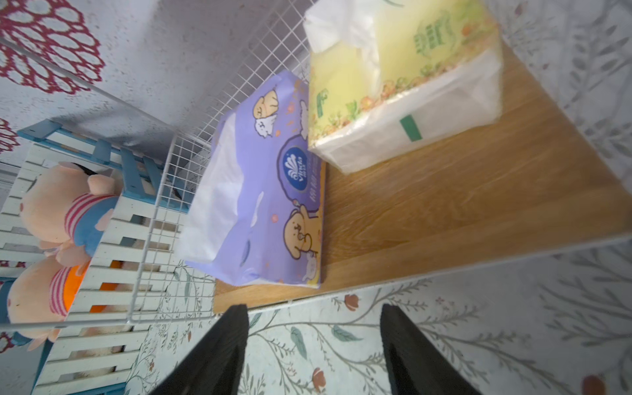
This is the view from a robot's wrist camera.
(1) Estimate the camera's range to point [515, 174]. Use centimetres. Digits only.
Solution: 10.5
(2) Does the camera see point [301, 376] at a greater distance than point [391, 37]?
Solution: Yes
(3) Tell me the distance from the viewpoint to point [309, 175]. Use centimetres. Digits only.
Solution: 15.4
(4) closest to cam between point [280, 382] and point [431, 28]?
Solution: point [431, 28]
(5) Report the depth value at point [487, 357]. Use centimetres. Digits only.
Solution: 10.2
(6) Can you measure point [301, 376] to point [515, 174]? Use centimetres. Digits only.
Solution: 17.6
